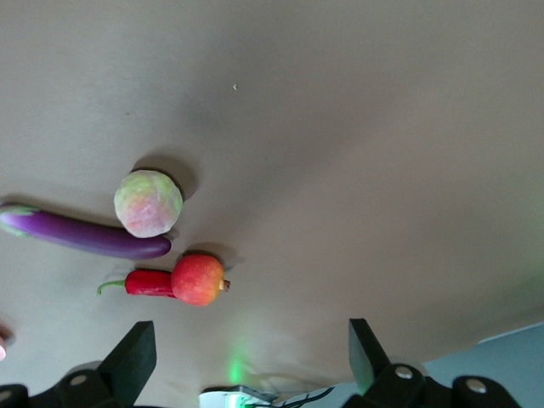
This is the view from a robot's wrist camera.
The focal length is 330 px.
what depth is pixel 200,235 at 486 mm.
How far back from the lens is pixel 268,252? 513 mm.
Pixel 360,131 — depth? 356 mm.
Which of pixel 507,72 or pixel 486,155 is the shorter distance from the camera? Pixel 507,72.
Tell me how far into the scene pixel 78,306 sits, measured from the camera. 639 mm.
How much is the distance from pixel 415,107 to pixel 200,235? 328 mm.
